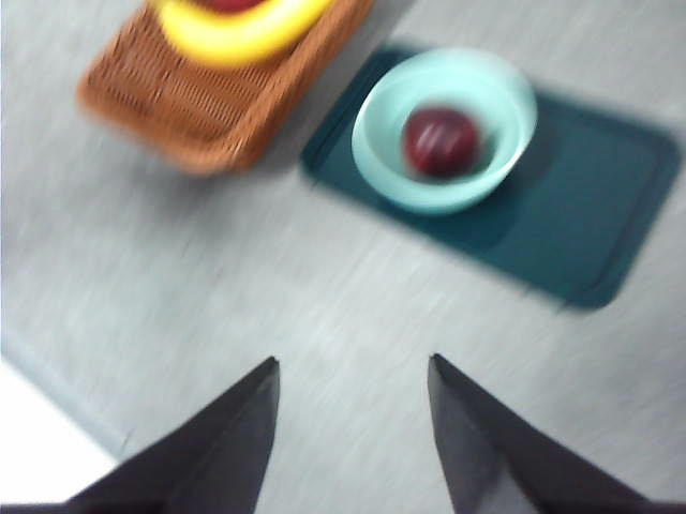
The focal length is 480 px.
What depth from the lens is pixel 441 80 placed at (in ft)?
1.223

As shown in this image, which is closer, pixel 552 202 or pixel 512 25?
pixel 552 202

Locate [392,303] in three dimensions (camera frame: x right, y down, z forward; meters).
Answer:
(0.031, 0.036, 0.358)

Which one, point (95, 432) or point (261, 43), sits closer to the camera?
point (95, 432)

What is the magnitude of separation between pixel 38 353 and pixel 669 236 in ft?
1.629

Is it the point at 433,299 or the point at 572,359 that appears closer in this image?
the point at 572,359

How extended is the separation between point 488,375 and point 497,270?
2.92 inches

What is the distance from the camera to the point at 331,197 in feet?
1.327

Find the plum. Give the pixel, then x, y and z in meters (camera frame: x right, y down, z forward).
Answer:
(440, 141), at (0.062, -0.080, 0.338)

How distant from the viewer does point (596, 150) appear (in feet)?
1.196

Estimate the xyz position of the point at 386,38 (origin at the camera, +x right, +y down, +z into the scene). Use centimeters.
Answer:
(3.3, -20.5, 45.7)

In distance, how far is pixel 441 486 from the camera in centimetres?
30.6

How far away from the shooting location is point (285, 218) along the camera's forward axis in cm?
40.6

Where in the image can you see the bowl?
(494, 171)

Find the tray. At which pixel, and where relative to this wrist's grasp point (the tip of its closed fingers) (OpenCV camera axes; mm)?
(600, 214), offset (176, -59, 222)

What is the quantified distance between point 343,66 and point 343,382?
29.1 cm

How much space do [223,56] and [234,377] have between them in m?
0.282

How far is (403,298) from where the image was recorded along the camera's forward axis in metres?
0.358

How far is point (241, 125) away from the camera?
0.375 m

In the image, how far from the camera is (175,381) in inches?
14.64
